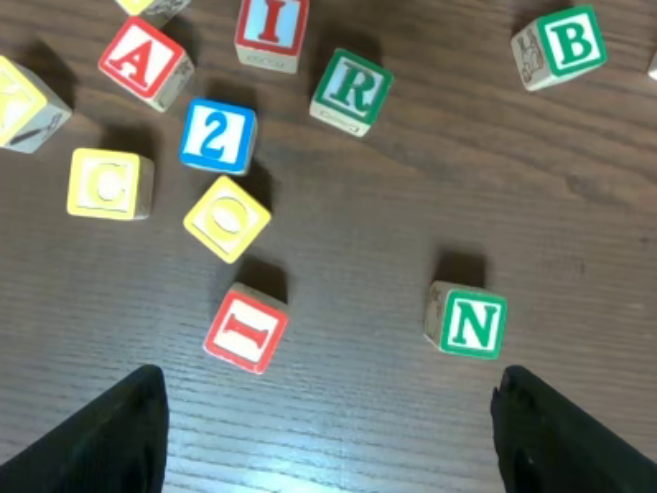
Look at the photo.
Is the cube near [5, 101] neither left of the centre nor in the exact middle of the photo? no
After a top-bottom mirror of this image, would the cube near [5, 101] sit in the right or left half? left
